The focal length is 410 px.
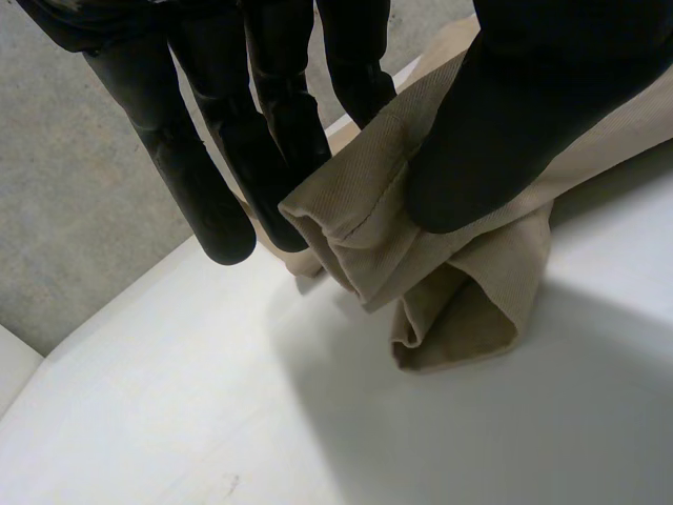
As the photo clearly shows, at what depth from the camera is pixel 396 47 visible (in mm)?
703

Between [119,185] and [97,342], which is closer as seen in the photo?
[97,342]

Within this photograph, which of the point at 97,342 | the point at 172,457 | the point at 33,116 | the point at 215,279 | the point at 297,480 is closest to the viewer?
the point at 297,480

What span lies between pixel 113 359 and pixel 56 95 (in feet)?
1.372

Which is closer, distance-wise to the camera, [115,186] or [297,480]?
[297,480]

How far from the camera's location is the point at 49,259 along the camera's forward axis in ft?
2.002

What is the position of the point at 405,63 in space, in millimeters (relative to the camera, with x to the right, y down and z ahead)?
(118, -334, 713)

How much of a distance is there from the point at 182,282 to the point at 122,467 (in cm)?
25.6

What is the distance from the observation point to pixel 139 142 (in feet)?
2.008

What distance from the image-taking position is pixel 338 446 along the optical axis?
0.437 feet

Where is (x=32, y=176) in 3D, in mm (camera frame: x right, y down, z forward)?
(-432, -113, 579)

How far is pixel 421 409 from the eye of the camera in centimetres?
12.7

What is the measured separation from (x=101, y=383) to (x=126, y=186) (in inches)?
15.01

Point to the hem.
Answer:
[346,237]

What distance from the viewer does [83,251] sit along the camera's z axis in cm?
62.2

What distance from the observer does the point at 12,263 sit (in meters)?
0.596

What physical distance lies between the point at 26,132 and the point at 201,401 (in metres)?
0.562

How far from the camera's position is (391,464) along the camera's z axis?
0.118 metres
